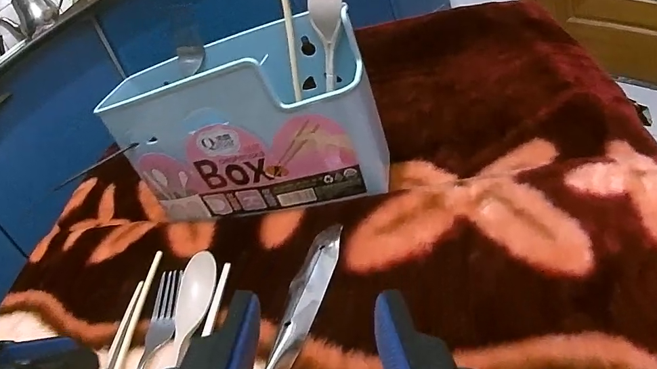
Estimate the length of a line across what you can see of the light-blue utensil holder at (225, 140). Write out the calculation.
True size ≈ 12.9 cm
Opposite edges: (216, 41), (264, 211)
Size in pixels = √((264 − 216)² + (211 − 41)²) = 177 px
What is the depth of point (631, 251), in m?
0.165
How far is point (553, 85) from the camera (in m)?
0.280
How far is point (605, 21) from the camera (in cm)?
106.8
